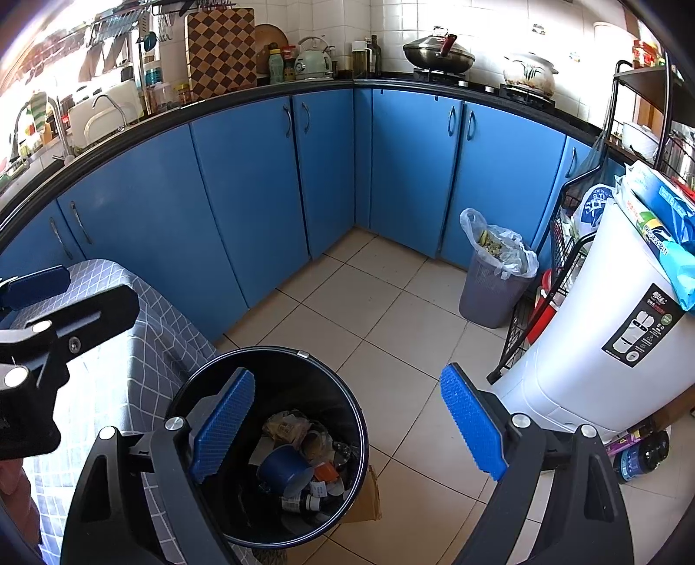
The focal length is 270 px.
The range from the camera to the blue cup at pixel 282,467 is 32.2 cm.
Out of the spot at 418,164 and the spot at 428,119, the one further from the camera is the spot at 418,164.
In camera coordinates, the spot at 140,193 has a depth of 46.2 cm.
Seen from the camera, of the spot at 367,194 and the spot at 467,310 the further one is the spot at 367,194.
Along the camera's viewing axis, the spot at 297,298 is 107.6 cm out.
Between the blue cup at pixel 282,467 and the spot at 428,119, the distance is 108.7 cm.
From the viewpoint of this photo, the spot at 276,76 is 99.5 cm away.
